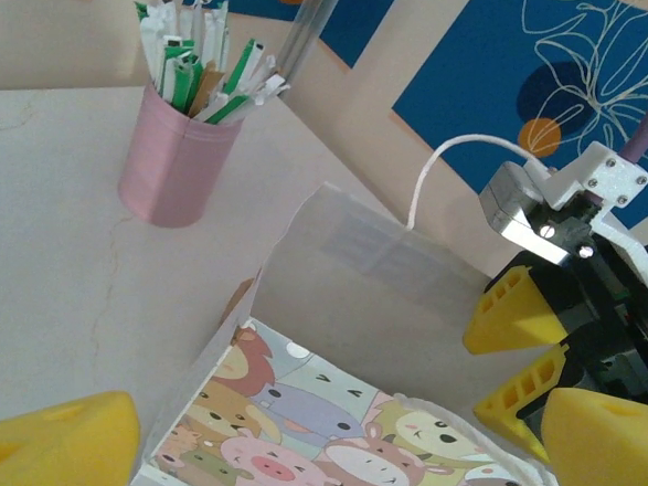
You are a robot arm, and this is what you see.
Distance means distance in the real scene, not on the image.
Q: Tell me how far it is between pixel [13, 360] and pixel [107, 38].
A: roughly 0.453 meters
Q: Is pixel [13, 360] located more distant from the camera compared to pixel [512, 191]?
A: yep
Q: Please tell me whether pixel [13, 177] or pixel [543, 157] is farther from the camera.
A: pixel [543, 157]
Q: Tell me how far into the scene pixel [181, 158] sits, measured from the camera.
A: roughly 0.455 meters
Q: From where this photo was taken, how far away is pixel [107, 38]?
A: roughly 0.602 meters
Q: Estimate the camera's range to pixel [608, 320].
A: roughly 0.182 meters
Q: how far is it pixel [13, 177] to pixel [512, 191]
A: roughly 0.501 meters
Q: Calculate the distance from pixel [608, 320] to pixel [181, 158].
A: roughly 0.403 meters
